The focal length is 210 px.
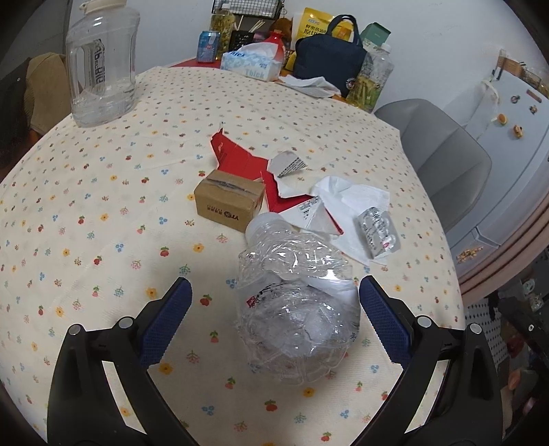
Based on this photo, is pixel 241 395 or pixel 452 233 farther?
pixel 452 233

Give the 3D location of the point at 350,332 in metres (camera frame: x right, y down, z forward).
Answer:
(0.039, 0.058, 0.093)

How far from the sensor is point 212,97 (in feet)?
1.02

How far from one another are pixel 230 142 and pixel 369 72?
19.42 inches

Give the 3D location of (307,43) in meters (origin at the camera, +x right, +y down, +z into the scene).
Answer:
(0.100, -0.528, 0.464)

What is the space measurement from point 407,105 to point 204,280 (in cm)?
82.2

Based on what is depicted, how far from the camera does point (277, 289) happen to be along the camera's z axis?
0.320 ft

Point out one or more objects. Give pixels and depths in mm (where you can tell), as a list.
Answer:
- crushed clear plastic bottle (295, 309)
- white tissue (353, 202): 207 mm
- floral-clothed bench (103, 240): 123 mm
- small cardboard box (229, 202): 144 mm

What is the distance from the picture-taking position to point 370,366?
0.12 meters

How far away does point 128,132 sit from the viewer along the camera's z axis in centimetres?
20.5

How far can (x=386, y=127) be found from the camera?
0.47 meters

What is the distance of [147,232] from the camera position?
14.0 cm

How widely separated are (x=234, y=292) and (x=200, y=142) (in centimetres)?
17.3

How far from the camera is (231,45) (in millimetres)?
571

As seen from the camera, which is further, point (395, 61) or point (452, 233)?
point (452, 233)

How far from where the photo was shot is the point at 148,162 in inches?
7.19

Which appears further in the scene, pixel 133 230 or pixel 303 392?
pixel 133 230

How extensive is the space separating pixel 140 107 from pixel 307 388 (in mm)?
398
